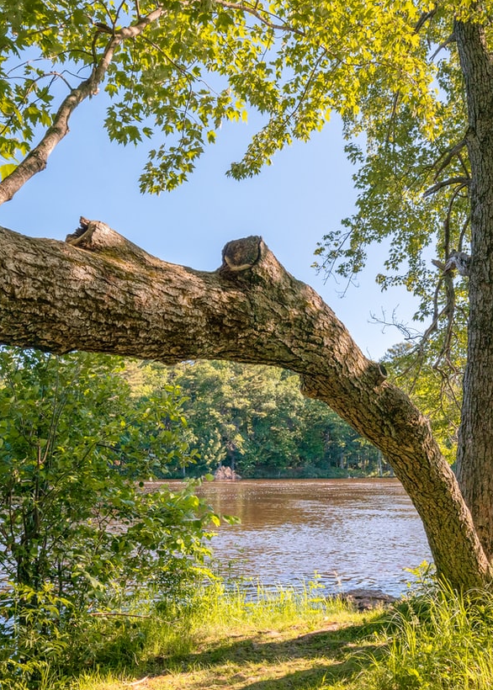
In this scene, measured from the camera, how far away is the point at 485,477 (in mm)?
4480

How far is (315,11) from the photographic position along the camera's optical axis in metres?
3.72

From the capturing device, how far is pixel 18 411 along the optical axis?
4.60 meters

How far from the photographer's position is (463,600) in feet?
13.5

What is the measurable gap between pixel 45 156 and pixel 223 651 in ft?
14.3

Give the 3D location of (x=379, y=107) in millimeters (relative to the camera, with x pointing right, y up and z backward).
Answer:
(1707, 3022, -6727)

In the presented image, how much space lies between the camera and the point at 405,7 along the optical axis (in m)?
3.65

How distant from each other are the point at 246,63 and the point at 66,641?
500 centimetres

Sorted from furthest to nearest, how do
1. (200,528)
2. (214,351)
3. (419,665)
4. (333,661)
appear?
(200,528), (333,661), (419,665), (214,351)

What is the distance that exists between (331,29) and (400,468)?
3.26m

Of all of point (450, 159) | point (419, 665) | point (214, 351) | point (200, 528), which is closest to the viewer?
point (214, 351)

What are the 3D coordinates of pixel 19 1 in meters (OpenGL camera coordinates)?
(-1.12, 1.72, -2.76)

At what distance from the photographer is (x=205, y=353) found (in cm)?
280

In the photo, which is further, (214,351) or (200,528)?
(200,528)

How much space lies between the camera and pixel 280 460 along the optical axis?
5141 cm

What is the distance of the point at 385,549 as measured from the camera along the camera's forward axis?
1483 centimetres

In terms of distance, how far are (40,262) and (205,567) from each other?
15.3 ft

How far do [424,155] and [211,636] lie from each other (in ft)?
22.3

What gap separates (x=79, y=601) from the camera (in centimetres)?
467

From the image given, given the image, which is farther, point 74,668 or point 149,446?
point 149,446

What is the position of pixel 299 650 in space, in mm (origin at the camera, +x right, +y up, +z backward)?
(487, -2768, -4750)

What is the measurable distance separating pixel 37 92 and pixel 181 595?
15.6ft
